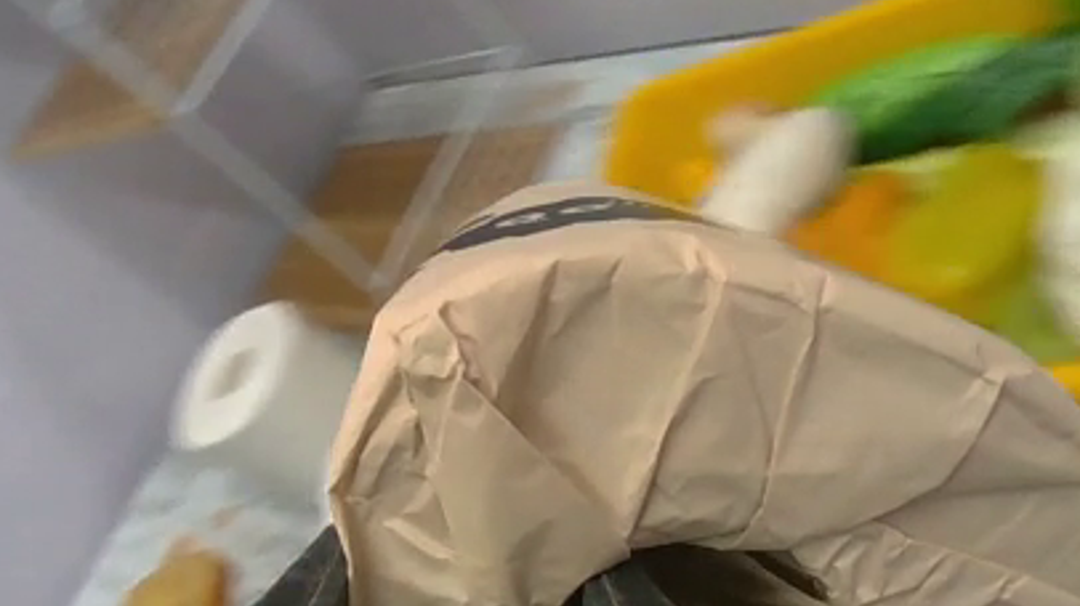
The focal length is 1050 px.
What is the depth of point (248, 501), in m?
0.80
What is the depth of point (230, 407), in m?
0.68
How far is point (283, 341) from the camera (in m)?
0.67
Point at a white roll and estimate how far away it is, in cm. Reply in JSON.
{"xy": [262, 397], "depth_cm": 66.0}
